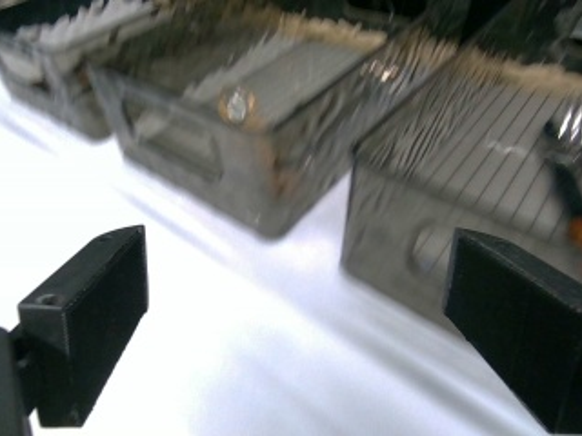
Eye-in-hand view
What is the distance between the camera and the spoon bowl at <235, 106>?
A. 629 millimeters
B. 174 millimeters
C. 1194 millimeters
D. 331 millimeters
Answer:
D
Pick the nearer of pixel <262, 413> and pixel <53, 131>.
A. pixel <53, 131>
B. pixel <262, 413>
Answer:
B
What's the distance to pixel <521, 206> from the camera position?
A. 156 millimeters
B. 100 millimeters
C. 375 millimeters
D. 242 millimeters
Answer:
D
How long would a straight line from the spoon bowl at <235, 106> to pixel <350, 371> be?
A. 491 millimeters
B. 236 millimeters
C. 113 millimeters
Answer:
B
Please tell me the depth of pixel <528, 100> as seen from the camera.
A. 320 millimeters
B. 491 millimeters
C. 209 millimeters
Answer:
A
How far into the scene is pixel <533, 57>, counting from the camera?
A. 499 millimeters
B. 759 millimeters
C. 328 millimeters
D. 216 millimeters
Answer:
C
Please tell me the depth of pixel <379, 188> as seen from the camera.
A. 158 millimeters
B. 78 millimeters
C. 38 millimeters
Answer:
A
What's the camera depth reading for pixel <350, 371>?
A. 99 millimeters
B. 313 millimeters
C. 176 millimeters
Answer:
C
